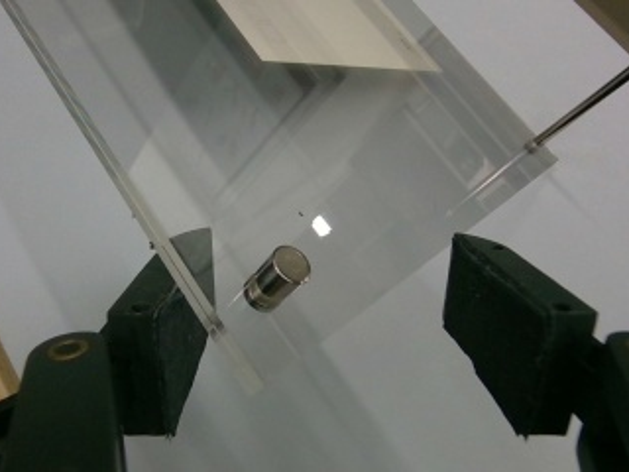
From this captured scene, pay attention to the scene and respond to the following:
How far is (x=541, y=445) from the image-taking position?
6.07 inches

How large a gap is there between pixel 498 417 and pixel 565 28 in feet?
1.123

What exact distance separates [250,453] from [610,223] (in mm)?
229

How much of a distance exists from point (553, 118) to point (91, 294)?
0.918 feet

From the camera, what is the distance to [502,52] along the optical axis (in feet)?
0.964

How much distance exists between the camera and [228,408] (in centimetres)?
12.1

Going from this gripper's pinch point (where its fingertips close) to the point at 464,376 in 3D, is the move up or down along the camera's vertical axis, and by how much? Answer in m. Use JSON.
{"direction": "down", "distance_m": 0.044}

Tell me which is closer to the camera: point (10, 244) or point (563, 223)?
point (10, 244)

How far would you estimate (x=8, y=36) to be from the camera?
0.150m

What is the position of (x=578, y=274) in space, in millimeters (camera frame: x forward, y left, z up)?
(208, -125, -18)

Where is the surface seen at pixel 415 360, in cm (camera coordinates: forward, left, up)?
(15.1, -3.5, -4.4)

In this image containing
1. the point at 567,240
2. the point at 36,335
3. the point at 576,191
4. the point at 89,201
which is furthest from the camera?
the point at 576,191

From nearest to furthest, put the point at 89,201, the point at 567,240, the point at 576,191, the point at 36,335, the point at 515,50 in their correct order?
the point at 36,335 < the point at 89,201 < the point at 567,240 < the point at 576,191 < the point at 515,50

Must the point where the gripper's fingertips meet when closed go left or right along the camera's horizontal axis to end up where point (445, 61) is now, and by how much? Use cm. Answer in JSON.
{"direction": "right", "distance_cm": 7.4}

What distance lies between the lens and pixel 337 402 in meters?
0.134

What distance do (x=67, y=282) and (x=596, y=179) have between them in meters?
0.280

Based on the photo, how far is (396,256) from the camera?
169mm

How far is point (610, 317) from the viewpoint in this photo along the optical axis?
202 mm

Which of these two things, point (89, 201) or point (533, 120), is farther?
point (533, 120)

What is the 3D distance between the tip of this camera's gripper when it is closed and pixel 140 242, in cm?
6.3

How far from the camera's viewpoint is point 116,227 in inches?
5.25

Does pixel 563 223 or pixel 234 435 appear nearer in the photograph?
pixel 234 435

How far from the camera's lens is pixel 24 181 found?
0.128 meters

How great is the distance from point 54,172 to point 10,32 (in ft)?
0.211

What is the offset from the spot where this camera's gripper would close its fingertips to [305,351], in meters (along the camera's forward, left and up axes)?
(0.023, 0.006, -0.030)

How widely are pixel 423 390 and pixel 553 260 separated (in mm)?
104

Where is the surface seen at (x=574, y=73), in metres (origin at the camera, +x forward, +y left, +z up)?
(0.323, -0.192, 0.120)
